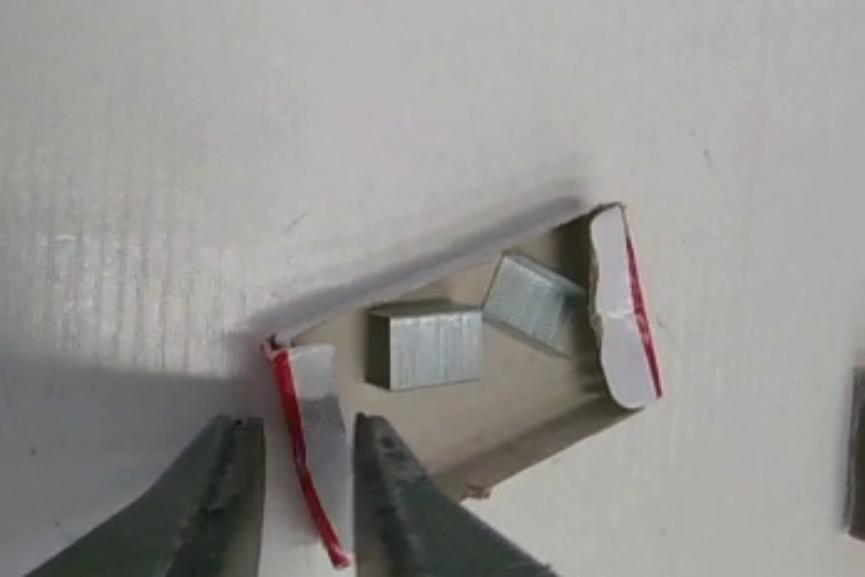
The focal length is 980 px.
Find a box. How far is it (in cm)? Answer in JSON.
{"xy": [480, 431], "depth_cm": 17.6}
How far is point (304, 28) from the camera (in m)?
0.153
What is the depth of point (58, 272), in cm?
14.0
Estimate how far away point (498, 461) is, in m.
0.175
